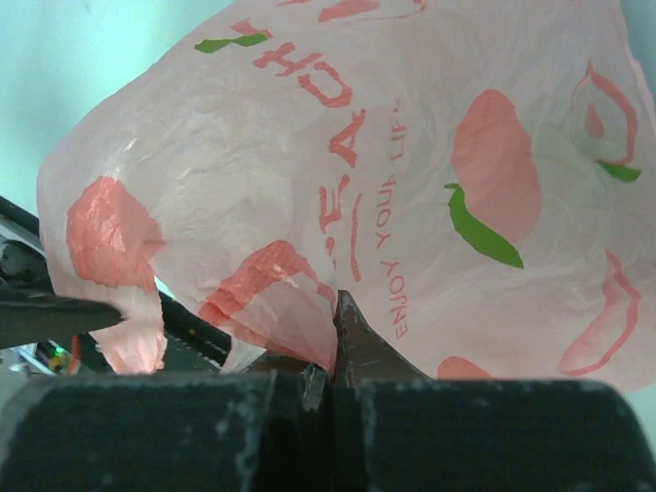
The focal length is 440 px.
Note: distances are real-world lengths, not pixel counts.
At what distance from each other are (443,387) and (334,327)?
2.91 inches

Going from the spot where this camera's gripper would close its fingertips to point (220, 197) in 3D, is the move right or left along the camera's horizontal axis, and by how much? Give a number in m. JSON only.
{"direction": "left", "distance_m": 0.033}

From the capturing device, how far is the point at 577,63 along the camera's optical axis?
11.18 inches

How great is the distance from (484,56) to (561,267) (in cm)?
14.7

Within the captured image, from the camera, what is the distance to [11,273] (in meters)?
0.504

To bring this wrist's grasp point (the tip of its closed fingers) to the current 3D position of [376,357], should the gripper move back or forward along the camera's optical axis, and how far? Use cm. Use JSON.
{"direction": "back", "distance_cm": 6.2}

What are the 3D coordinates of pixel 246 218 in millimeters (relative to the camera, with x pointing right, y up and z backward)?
(-23, 8, -127)

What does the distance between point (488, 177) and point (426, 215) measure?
0.050 meters

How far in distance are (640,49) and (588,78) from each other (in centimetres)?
4.2

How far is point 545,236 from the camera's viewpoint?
0.952 ft

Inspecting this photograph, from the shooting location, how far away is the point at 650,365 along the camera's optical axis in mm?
285

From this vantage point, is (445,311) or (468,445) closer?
(468,445)

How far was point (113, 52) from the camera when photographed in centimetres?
45.6

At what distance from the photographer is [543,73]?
28.6 cm

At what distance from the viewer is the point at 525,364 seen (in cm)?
29.5

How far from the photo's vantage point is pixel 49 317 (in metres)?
0.172

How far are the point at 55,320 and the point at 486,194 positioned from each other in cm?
24.8

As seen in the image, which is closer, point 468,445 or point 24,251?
point 468,445

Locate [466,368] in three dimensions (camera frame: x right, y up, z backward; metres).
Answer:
(0.093, -0.082, -0.293)

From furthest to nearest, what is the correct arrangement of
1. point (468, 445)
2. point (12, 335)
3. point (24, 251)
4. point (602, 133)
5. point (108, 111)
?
point (24, 251)
point (602, 133)
point (12, 335)
point (108, 111)
point (468, 445)

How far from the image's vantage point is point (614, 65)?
11.09 inches

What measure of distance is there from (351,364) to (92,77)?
502mm

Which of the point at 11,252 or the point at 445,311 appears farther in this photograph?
the point at 11,252

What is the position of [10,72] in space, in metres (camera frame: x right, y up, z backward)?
(-0.371, 0.203, -0.517)

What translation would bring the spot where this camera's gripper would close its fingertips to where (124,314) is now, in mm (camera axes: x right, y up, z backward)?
(-87, -11, -36)

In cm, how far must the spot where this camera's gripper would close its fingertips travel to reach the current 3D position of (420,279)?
14.9

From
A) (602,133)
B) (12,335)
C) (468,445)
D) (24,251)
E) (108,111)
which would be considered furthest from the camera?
(24,251)
